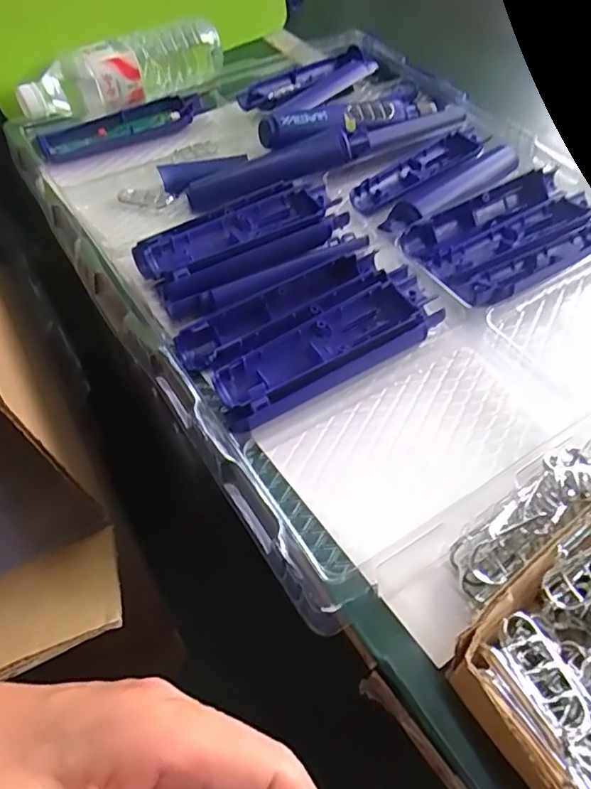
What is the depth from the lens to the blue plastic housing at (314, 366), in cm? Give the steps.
Edges: (226, 423), (442, 311)
True size across the line of sight ≈ 16.6 cm
Size in the image = √((442 − 226)² + (423 − 311)²) = 243 px
Focal length ≈ 570 px
Distance from the camera = focal length × true size / size in the image = 570 × 16.6 / 243 = 38.9 cm
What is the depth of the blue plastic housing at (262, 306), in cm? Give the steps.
Edges: (180, 361), (372, 253)
True size across the line of sight ≈ 16.0 cm
Size in the image = √((372 − 180)² + (361 − 253)²) = 220 px
Distance from the camera = focal length × true size / size in the image = 570 × 16.0 / 220 = 41.5 cm
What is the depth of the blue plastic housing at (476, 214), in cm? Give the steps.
Edges: (401, 248), (553, 178)
True size across the line of sight ≈ 14.2 cm
Size in the image = √((553 − 401)² + (248 − 178)²) = 167 px
Distance from the camera = focal length × true size / size in the image = 570 × 14.2 / 167 = 48.5 cm
